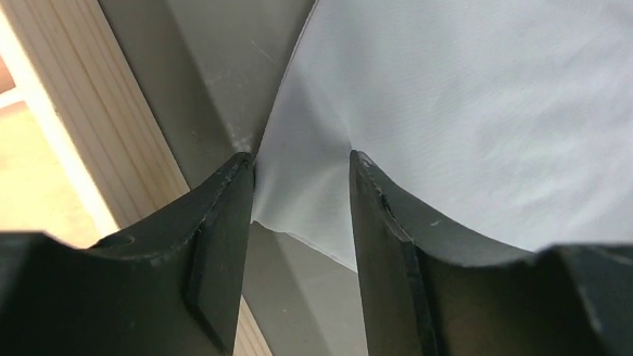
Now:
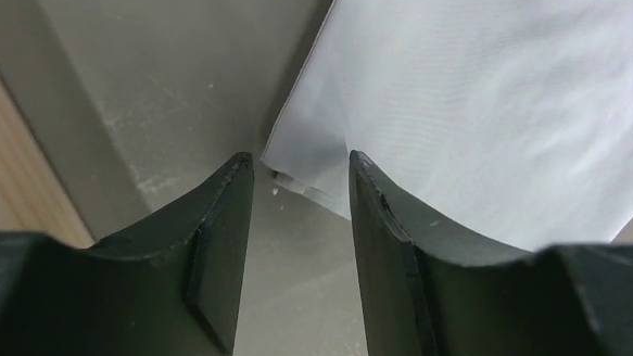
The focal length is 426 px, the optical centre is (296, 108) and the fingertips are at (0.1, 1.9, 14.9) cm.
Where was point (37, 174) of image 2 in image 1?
[147, 128]
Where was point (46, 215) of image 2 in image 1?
[154, 166]
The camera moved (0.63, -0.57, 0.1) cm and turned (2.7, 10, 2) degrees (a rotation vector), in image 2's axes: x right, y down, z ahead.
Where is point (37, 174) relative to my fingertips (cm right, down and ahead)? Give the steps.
Match in image 1: (147, 128)
Lens distortion: small, but the point shifts too little to triangulate reliably
Estimated depth ≈ 13.6 cm
Right of the camera = (x - centre x) * depth / focal length = (37 - 296) * 13.6 / 426 = -8.3 cm
Down from the camera = (y - centre y) * depth / focal length = (174 - 108) * 13.6 / 426 = 2.1 cm
From the fingertips = (right, down, depth) - fingertips = (-8.3, 2.1, 13.6) - (0.1, 1.9, 14.9) = (-8.4, 0.2, -1.3) cm
Between the fingers? no
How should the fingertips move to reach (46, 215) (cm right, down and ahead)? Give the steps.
Match in image 1: (154, 166)
Lens distortion: small, but the point shifts too little to triangulate reliably
Estimated depth ≈ 13.2 cm
Right of the camera ≈ -7.9 cm
Down from the camera ≈ 3.4 cm
From the fingertips = (right, down, depth) - fingertips = (-7.9, 3.4, 13.2) - (0.1, 1.9, 14.9) = (-8.0, 1.5, -1.7) cm
Between the fingers? no
